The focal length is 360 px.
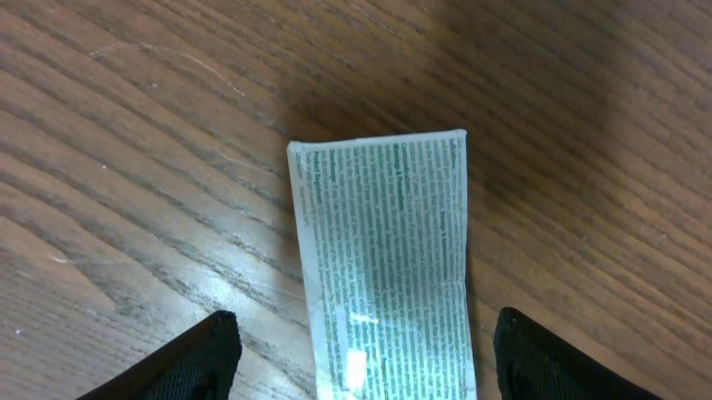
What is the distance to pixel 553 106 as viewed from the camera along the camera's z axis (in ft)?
0.413

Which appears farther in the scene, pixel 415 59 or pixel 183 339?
pixel 415 59

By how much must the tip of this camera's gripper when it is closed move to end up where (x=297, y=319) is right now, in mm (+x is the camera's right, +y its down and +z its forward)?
(-22, 10, 38)

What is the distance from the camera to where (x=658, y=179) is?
132 millimetres

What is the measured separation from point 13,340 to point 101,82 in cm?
9.9

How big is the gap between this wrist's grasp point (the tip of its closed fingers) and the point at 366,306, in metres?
0.038

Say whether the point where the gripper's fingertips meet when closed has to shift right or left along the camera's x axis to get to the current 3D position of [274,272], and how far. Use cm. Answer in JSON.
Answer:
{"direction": "left", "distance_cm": 3.0}

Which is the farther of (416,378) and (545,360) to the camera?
(416,378)

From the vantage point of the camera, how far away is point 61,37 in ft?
0.374

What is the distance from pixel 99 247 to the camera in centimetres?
12.5

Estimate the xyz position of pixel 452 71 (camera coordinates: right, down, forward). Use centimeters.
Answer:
(3.1, -4.4, 12.2)

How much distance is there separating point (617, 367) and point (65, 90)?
0.745 ft

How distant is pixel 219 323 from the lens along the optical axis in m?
0.085

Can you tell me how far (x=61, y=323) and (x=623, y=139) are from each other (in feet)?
0.701

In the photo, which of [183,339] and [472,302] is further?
[472,302]

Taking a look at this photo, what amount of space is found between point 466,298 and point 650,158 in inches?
3.32

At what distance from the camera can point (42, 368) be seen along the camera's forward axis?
5.19 inches

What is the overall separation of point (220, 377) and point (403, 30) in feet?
0.375

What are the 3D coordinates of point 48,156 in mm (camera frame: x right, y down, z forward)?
(-104, -15, 120)

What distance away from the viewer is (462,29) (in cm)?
12.0

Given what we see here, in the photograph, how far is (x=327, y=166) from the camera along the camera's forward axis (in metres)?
0.124

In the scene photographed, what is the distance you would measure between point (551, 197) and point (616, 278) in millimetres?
43

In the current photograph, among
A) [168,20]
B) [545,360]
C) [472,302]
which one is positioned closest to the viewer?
[545,360]

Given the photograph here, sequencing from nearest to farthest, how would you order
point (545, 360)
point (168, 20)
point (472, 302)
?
point (545, 360) < point (168, 20) < point (472, 302)

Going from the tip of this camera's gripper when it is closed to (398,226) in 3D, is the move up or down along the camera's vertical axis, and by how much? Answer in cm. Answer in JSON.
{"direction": "up", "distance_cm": 2.5}

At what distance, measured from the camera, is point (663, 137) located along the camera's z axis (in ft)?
0.425

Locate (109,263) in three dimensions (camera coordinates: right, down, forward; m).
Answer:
(-0.088, 0.022, 0.127)
